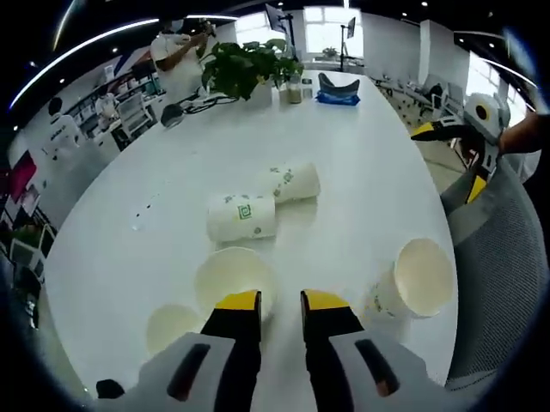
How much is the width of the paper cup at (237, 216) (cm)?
5.4
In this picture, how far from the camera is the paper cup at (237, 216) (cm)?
21.7
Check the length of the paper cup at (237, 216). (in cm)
8.3
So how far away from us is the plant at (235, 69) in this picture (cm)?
47.5
